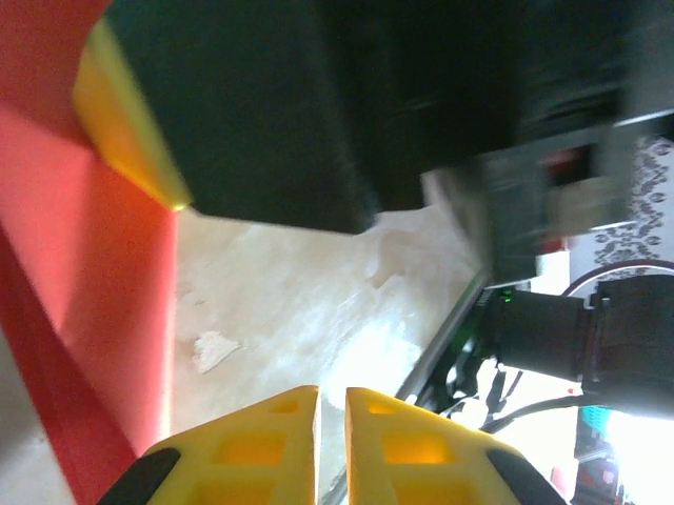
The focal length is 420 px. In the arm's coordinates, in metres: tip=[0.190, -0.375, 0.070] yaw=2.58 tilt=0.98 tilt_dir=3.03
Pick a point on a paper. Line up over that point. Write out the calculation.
Paper: at (96, 264)
Where the gripper would land: (191, 358)
Error right in the image ≈ -0.026 m
Error up in the image ≈ 0.031 m
Image right, in the arm's axes = (cos(yaw), sin(yaw)) = (cos(2.58), sin(2.58)) = (-0.846, 0.533)
Image up, in the arm's axes = (-sin(yaw), cos(yaw)) = (-0.533, -0.846)
Move = error right × image right + error up × image up = -0.026 × (-0.846, 0.533) + 0.031 × (-0.533, -0.846) = (0.005, -0.040) m
New position = tip + move = (0.190, -0.375) + (0.005, -0.040) = (0.195, -0.415) m
Distance to move = √(0.005² + (-0.040)²) = 0.040 m
Lined up to begin with (within 0.02 m)? 0.040 ≥ 0.02, so no
